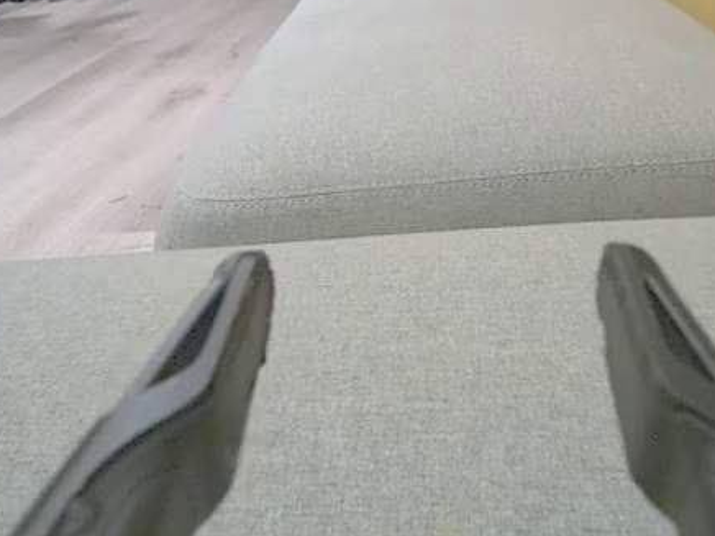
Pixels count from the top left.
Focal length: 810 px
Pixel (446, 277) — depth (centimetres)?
Around 38.6 centimetres.
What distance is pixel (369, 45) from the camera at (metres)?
That's 0.840 metres.
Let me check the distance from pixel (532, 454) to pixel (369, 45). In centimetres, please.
Best guess: 64.9 centimetres.
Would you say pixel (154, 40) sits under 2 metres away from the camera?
no
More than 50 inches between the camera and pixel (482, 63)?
no
